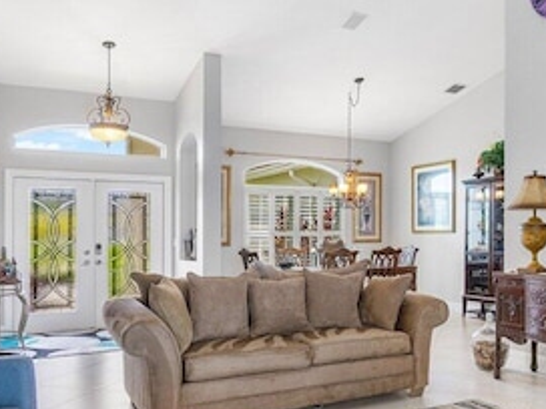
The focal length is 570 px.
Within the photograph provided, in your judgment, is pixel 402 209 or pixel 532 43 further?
pixel 402 209

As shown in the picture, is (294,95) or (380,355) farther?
(294,95)

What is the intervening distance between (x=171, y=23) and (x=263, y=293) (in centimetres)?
309

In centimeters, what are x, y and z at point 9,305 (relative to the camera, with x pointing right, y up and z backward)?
(-302, -121, -694)

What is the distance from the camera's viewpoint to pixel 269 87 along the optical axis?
7.39 metres

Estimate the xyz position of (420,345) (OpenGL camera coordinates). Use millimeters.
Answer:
(1036, -989, -3781)

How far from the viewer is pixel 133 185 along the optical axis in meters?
7.56

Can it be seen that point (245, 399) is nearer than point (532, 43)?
Yes

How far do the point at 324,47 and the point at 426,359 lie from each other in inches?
156

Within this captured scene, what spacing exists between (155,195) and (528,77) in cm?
483

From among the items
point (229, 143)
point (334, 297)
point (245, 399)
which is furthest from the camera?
point (229, 143)

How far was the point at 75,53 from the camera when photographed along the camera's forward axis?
249 inches

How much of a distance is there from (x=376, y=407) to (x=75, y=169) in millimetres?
5076

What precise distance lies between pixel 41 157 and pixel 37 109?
564 mm

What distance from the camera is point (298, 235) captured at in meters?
8.80

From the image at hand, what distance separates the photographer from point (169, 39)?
6.01m

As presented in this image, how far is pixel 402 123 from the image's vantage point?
876 centimetres

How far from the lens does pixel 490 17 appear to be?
6.14m

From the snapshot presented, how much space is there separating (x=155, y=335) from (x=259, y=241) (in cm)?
548

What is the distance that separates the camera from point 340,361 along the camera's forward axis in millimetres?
3541

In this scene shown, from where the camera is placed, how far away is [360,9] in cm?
580

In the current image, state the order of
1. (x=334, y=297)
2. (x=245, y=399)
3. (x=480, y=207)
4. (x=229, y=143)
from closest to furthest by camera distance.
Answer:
(x=245, y=399)
(x=334, y=297)
(x=480, y=207)
(x=229, y=143)

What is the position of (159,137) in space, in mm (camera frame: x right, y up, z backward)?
(-1415, 836, -7675)
